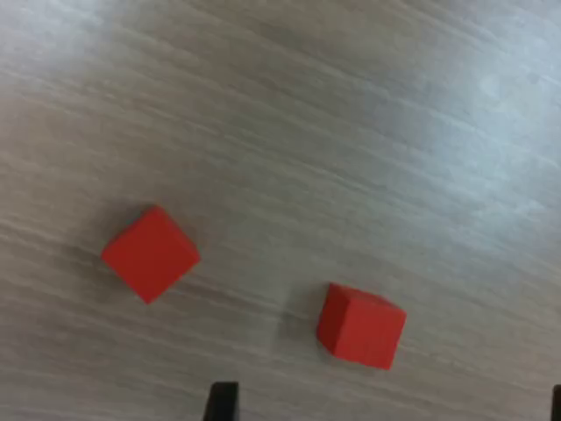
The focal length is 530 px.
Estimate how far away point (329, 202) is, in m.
0.231
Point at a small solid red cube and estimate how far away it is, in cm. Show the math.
Location: (151, 254)
Edge pixels: (127, 228), (174, 281)
Size in the image = sqrt((174 - 127)^2 + (281 - 228)^2) = 71 px
Physical size ≈ 2.5 cm
Distance from the camera = focal length * physical size / size in the image = 530 * 2.5 / 71 = 18.7 cm
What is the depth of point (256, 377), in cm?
23.3
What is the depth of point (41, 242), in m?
0.209
